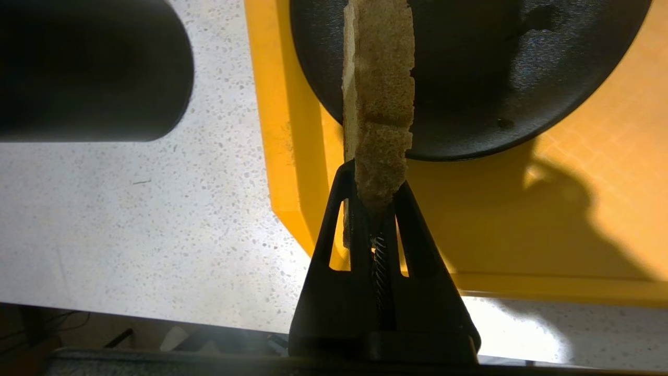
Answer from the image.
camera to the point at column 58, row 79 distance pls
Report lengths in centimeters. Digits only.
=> 19.9
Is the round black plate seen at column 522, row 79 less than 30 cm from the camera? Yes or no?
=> yes
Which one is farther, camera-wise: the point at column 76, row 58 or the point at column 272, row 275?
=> point at column 272, row 275
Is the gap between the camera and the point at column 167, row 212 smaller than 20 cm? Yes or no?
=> no
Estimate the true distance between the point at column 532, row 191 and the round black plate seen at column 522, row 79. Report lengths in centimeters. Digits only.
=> 7.4
